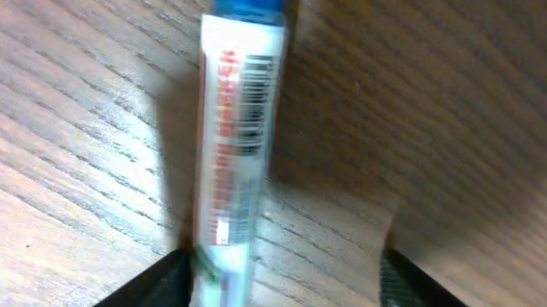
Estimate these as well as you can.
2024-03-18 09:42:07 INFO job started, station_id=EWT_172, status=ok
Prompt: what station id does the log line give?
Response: EWT_172

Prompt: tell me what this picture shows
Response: it's a close-up of a slim, pen-like white object with a blue end on a wood-grain surface, with dark gripper tips at the bottom.

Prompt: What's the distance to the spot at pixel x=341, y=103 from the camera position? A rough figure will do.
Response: 3 in

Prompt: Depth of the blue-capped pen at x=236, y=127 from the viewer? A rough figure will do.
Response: 3 in

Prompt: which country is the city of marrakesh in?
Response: marrakesh is in morocco.

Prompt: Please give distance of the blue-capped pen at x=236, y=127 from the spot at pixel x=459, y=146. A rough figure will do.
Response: 2 in

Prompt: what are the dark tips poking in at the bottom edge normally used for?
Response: they're normally used for gripping and picking things up.

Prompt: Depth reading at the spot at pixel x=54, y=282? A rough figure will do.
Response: 4 in

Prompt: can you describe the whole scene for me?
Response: a slim white object with a blue end and blurry red and black printing lies on a brown wood-grain surface. two dark gripper tips poke in at the bottom edge. light falls on the left side, while shadows cover much of the right.

